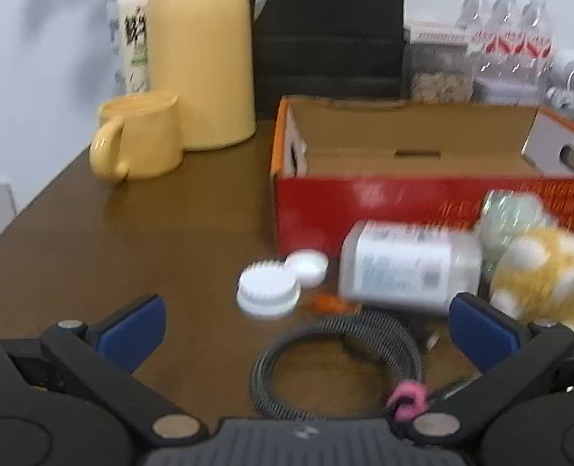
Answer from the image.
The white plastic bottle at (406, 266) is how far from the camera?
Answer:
25.1 cm
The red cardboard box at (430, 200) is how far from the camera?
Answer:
30.2 cm
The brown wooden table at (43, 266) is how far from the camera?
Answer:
33.1 cm
